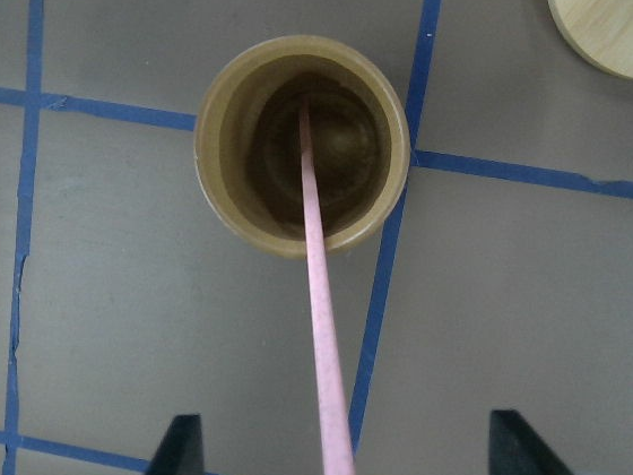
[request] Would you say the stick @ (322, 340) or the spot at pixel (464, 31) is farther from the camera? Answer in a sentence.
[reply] That would be the spot at pixel (464, 31).
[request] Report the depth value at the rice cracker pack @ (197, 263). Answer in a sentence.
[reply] This image doesn't seem to have a rice cracker pack in it.
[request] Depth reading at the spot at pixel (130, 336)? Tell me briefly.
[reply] Somewhere near 35.4 centimetres.
